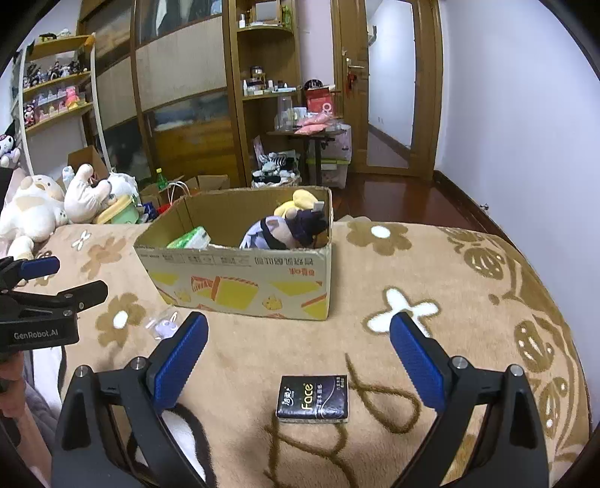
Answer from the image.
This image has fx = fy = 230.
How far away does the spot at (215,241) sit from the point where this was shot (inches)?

15.7

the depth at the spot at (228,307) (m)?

0.281

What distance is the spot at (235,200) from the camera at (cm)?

34.6

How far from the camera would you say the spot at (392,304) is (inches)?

11.0

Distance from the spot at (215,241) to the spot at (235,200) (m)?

0.096

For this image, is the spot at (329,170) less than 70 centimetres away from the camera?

Nope.

